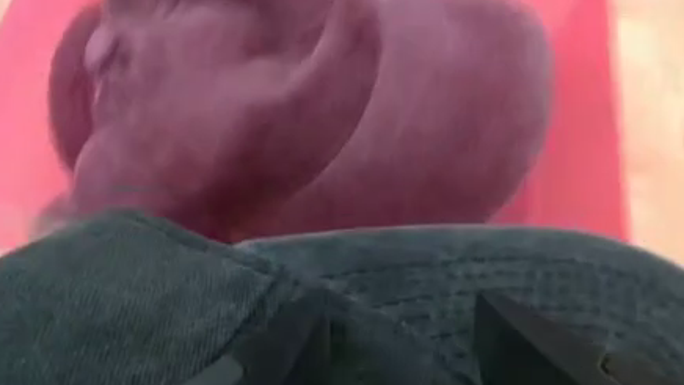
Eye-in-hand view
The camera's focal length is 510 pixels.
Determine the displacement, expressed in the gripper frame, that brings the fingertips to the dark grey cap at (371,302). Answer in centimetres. Left by 0.8 cm / up by 0.5 cm / back by 0.3 cm
